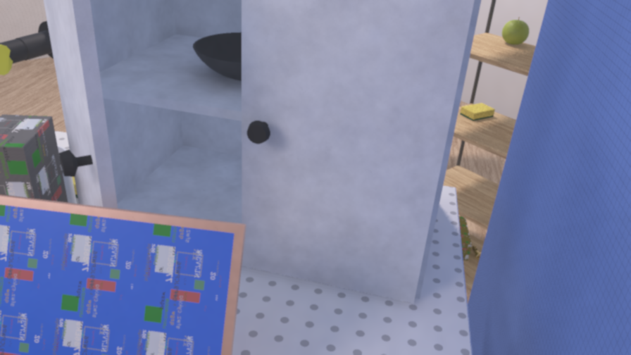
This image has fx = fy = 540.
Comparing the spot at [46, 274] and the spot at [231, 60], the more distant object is the spot at [231, 60].
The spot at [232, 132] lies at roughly 40 inches from the camera.
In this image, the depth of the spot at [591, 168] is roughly 22 inches.
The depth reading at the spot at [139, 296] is 20 inches.
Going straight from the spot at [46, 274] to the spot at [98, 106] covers 7 inches.
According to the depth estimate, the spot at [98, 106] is 20 inches from the camera.
